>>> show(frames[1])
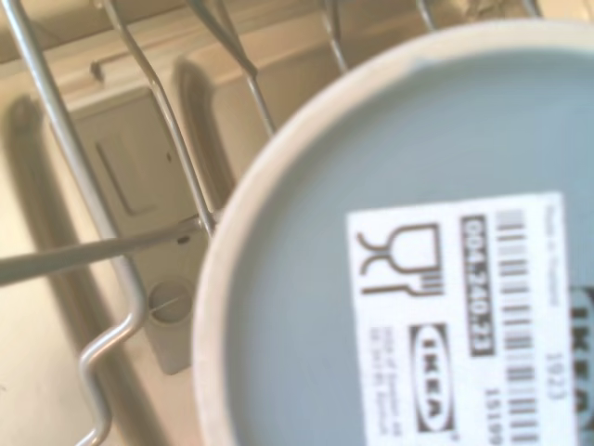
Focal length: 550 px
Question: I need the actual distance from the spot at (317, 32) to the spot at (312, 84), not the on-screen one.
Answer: 4.2 cm

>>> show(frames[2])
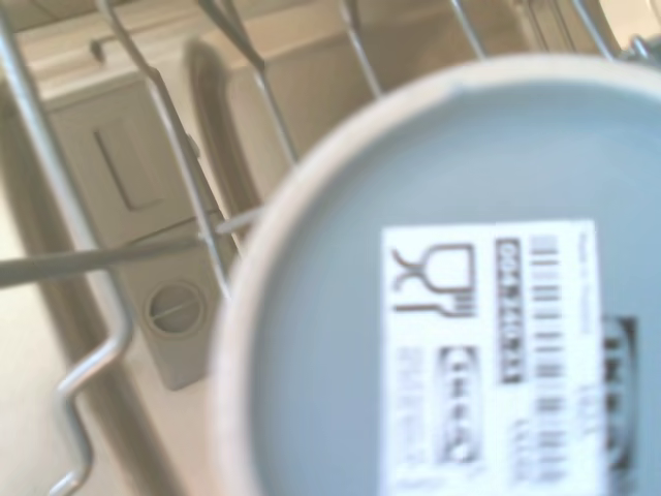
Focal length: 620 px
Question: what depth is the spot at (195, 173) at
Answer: 40.3 cm

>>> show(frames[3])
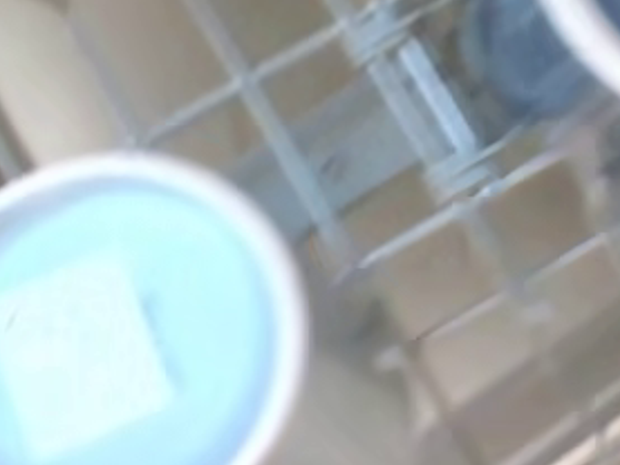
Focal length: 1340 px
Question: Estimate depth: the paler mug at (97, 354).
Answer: 25.1 cm

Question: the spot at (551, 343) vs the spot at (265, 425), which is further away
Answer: the spot at (551, 343)

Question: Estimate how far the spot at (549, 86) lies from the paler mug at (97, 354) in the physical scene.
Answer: 11.6 cm

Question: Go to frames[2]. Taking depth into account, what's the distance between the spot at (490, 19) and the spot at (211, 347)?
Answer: 32.6 cm

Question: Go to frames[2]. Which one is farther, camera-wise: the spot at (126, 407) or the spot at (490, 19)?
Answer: the spot at (490, 19)

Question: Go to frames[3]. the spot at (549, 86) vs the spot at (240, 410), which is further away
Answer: the spot at (549, 86)

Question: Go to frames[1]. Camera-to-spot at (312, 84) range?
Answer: 45.5 cm

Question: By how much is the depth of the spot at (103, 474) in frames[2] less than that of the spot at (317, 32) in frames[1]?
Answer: 6.0 cm

